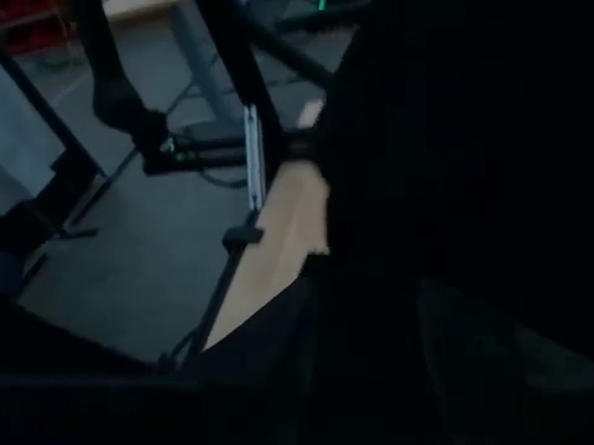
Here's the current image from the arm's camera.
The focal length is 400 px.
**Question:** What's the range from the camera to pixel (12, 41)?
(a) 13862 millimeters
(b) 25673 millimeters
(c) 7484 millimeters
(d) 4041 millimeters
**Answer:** d

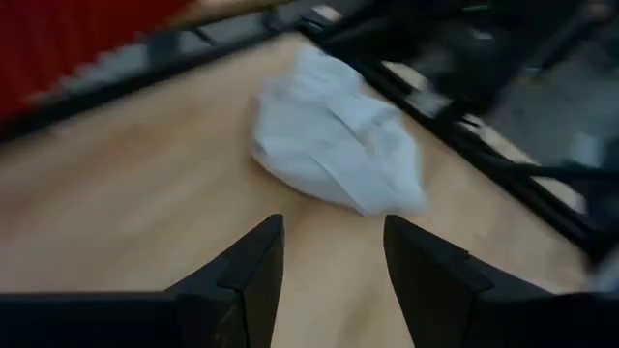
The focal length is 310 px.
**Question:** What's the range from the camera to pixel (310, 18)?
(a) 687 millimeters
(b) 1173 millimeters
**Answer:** a

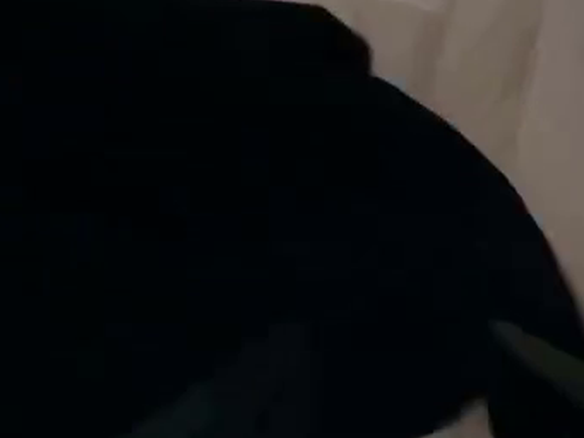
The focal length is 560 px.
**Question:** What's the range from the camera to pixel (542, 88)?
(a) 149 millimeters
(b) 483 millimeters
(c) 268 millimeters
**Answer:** c

